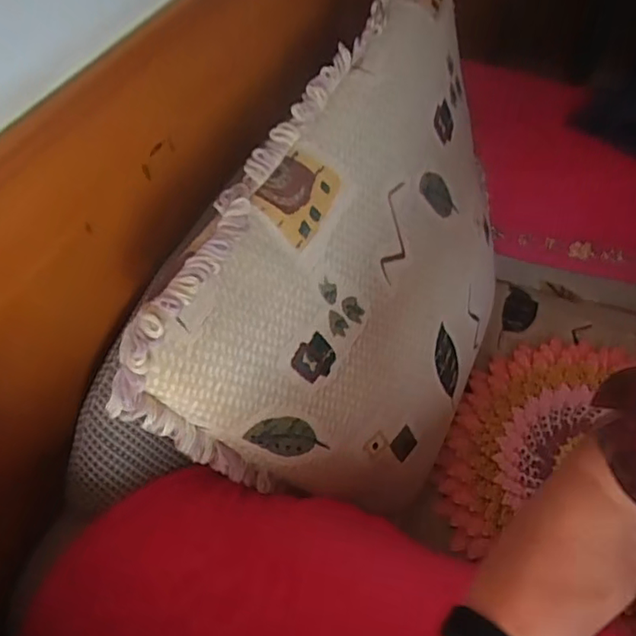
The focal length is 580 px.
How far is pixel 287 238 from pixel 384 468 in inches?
11.85

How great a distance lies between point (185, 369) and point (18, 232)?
0.672 feet

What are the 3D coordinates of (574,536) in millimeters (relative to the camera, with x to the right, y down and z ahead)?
(141, 120, 310)

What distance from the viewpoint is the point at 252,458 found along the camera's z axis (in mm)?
562

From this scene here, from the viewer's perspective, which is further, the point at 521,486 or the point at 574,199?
the point at 574,199

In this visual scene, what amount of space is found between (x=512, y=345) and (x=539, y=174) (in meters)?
0.264

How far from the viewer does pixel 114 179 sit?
1.818 feet

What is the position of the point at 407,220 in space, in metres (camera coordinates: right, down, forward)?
(0.100, -0.108, 0.649)

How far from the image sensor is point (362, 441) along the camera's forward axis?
0.629 meters

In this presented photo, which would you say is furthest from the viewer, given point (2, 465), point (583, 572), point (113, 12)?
point (2, 465)

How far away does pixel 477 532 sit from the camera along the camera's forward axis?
74.3 cm

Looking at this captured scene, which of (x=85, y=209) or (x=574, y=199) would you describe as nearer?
(x=85, y=209)

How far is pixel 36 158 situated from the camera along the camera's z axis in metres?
0.501

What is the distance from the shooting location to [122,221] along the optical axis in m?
0.562

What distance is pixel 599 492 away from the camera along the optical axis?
31.1cm

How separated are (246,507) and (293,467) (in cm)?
6.2

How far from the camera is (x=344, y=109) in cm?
57.8

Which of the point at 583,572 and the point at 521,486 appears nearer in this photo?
the point at 583,572

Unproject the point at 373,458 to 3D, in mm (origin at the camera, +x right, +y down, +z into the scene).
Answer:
(63, 161, 651)

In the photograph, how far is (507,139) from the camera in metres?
0.968

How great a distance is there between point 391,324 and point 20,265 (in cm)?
36.9

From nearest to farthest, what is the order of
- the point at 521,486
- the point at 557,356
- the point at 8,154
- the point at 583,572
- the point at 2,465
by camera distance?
1. the point at 583,572
2. the point at 8,154
3. the point at 2,465
4. the point at 521,486
5. the point at 557,356

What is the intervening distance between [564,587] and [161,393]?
0.311 metres
